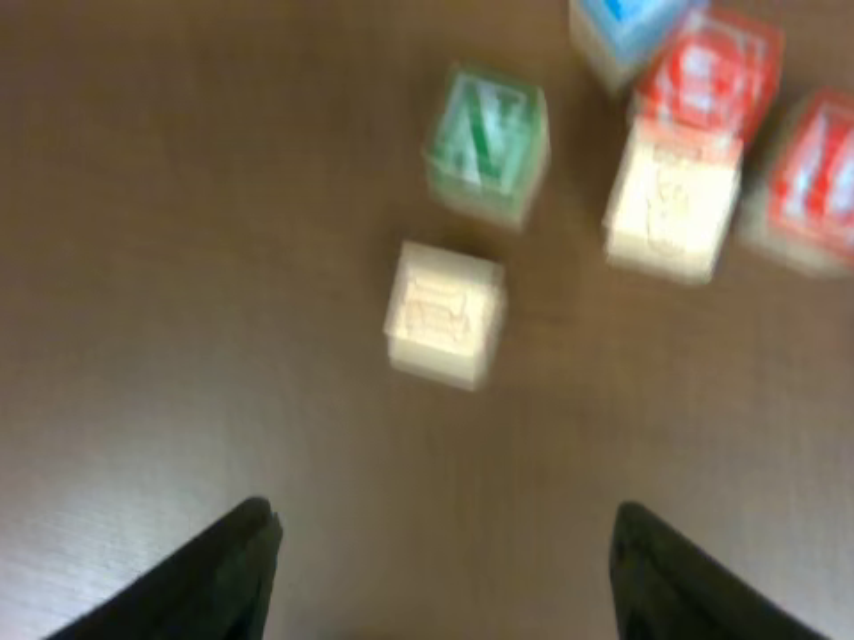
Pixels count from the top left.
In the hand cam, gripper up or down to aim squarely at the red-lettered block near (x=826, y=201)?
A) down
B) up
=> B) up
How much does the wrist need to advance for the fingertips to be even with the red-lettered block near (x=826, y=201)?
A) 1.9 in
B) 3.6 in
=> B) 3.6 in
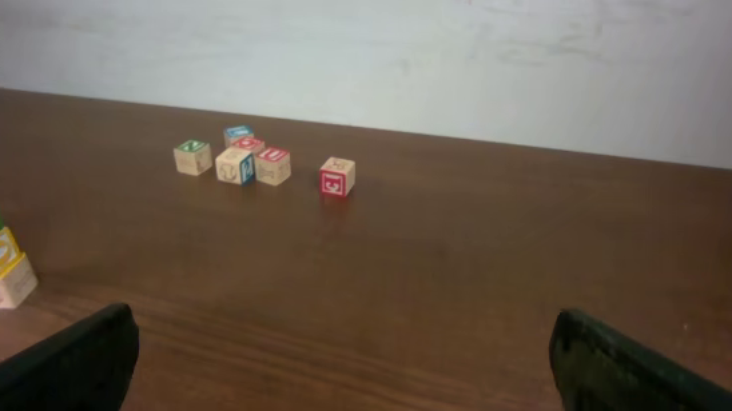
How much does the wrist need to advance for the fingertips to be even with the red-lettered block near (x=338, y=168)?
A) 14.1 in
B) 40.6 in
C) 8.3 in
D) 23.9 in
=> A) 14.1 in
